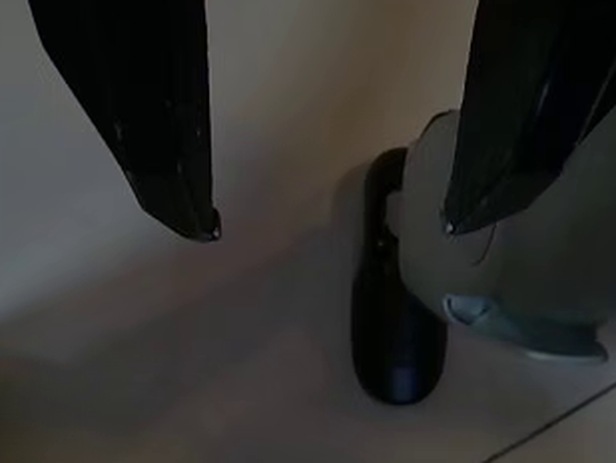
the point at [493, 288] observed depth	27.7 cm
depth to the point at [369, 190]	64.4 cm
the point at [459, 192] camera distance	11.2 cm
